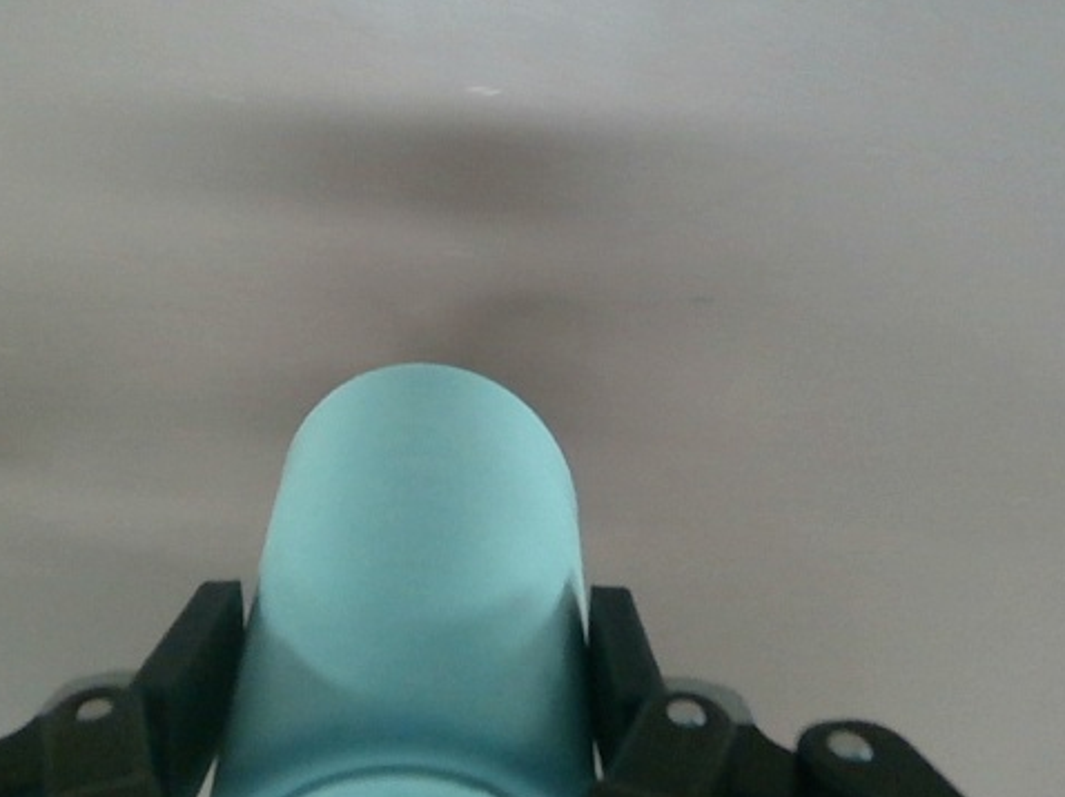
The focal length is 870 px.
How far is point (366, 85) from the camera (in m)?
0.30
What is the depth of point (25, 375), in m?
0.33
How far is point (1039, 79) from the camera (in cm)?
29.4
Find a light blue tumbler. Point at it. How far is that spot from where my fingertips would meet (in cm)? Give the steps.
Where the fingertips would meet: pixel (421, 626), depth ≈ 16.4 cm
Light blue tumbler: pixel (411, 711), depth ≈ 11.7 cm
Forward = object depth - fingertip depth = 11.7 - 16.4 = -4.7 cm
Right of the fingertips ≈ 0.2 cm
Down from the fingertips ≈ -0.5 cm
Distance = √(forward² + right² + down²) = √((-4.7)² + 0.2² + (-0.5)²) = 4.7 cm
